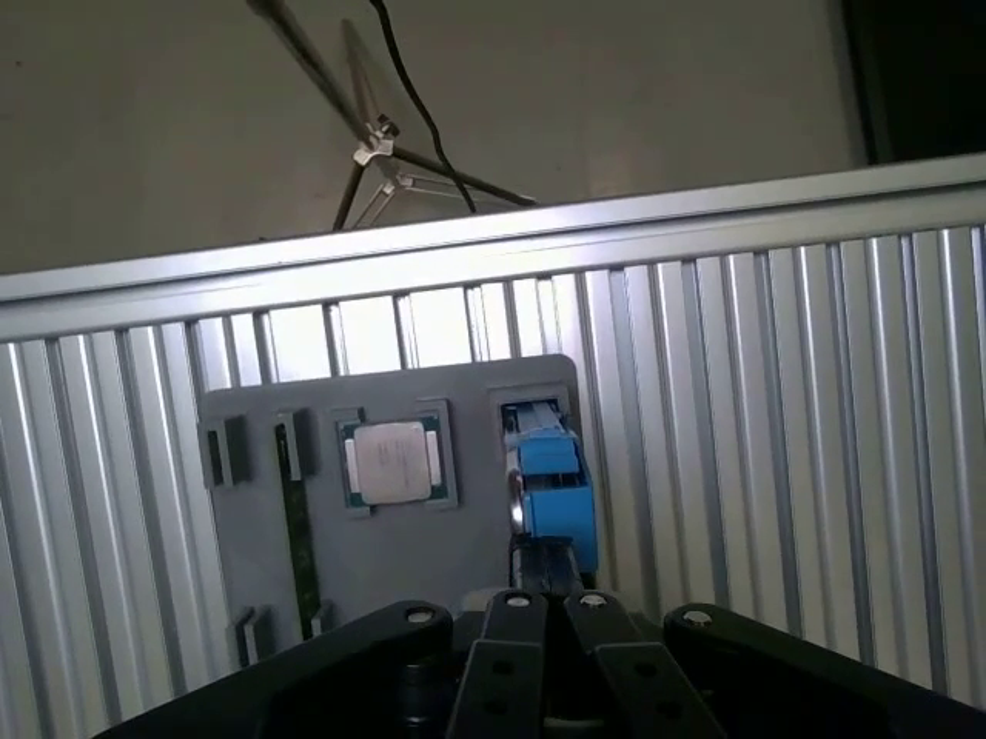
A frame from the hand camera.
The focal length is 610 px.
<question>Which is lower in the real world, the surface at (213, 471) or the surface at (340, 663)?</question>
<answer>surface at (213, 471)</answer>
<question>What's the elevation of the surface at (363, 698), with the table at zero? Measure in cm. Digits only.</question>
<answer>25.0</answer>
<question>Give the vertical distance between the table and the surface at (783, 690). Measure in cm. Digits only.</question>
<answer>25.3</answer>
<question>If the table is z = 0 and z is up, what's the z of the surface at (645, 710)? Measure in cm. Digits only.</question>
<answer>26.7</answer>
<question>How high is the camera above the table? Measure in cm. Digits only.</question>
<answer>33.7</answer>
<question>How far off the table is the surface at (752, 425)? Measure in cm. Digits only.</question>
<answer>0.0</answer>
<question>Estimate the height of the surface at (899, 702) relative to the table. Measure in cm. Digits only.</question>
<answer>26.4</answer>
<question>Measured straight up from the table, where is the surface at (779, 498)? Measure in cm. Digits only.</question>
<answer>0.0</answer>
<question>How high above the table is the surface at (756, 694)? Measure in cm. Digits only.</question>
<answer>24.9</answer>
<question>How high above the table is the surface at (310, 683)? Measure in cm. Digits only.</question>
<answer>25.8</answer>
